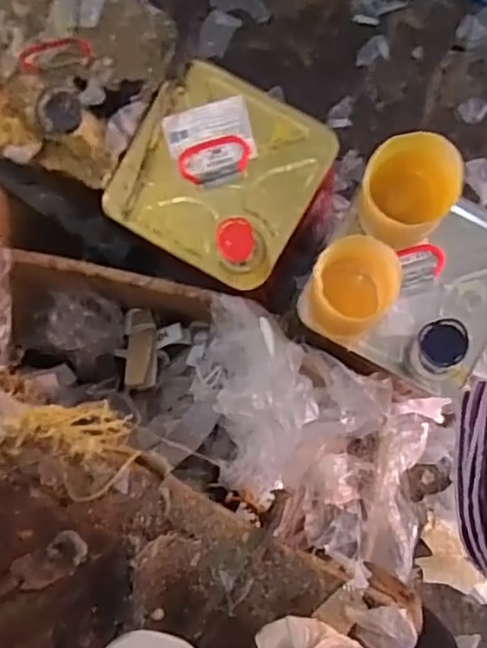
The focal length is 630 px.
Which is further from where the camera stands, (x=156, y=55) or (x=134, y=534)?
(x=156, y=55)

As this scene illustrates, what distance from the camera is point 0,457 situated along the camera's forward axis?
477mm

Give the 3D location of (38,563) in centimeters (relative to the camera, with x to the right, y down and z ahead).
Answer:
(-11.2, 13.2, 34.2)

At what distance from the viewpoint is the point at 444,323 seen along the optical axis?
747mm

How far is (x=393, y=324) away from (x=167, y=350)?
14.42 inches

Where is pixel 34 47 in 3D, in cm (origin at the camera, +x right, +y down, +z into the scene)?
(-26.3, -34.5, 89.0)

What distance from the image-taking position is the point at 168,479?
1.561 feet

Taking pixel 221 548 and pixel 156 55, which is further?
pixel 156 55

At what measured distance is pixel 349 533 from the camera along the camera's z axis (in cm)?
77.1

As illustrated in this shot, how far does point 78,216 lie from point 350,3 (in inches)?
24.56

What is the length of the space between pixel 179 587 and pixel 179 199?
54.3 centimetres

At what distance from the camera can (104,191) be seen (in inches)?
33.89

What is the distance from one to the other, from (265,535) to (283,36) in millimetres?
1037

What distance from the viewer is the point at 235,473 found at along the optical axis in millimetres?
812

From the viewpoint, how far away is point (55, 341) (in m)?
0.927

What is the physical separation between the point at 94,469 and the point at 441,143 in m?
0.503

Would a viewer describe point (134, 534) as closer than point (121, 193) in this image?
Yes

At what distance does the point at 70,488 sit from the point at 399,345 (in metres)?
0.479

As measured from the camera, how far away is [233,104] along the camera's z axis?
0.867 m

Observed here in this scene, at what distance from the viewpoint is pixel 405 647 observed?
432 mm

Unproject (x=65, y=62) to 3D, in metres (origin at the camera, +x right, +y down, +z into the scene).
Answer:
(-0.228, -0.334, 0.905)
